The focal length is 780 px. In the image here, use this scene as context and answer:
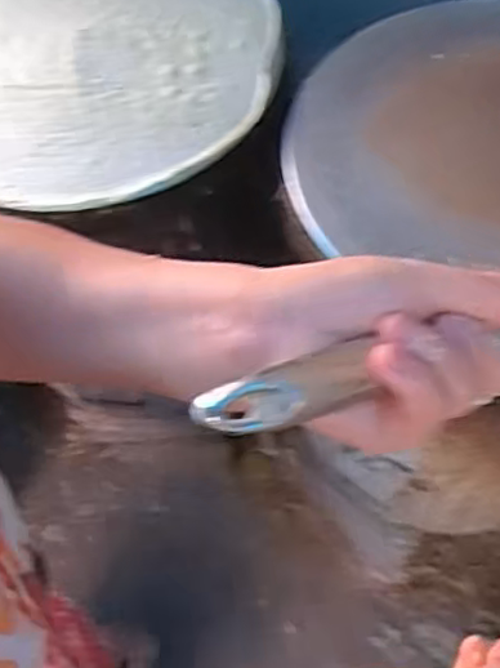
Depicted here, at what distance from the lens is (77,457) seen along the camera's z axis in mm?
1473

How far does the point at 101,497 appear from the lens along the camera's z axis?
1.468 metres

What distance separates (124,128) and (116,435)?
2.147 feet

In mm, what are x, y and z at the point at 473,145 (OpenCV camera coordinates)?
(188, -160, 653)

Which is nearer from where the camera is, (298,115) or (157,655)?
(298,115)

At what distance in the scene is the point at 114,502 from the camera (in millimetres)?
1463

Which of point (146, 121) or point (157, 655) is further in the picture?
point (157, 655)

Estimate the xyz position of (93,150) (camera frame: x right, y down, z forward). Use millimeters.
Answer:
(-137, -161, 661)

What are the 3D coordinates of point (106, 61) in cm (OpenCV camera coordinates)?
(-13.6, -25.8, 70.4)

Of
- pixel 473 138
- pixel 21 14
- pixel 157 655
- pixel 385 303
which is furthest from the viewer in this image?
pixel 157 655

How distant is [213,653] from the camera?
4.553 ft

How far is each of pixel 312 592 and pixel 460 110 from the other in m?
0.942

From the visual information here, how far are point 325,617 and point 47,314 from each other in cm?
112.8

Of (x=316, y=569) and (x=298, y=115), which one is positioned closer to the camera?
(x=298, y=115)

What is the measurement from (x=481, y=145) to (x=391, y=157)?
75mm

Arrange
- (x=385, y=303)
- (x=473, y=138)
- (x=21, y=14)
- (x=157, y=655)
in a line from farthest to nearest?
1. (x=157, y=655)
2. (x=21, y=14)
3. (x=473, y=138)
4. (x=385, y=303)

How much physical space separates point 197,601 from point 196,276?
1.192 metres

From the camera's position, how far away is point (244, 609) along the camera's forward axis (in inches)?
54.97

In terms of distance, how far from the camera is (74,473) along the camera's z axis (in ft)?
4.834

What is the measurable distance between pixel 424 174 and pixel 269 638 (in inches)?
38.26

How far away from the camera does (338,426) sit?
30.9 cm

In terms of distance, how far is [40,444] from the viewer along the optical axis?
1.470 meters

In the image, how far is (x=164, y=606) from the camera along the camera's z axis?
1.426m
